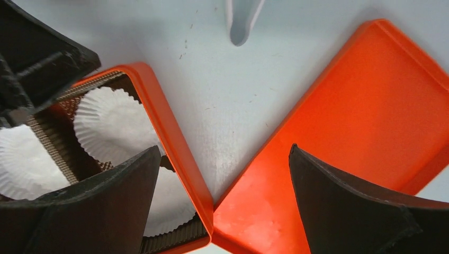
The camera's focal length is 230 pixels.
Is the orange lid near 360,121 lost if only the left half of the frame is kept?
Yes
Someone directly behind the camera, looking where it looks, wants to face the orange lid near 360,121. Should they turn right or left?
Right
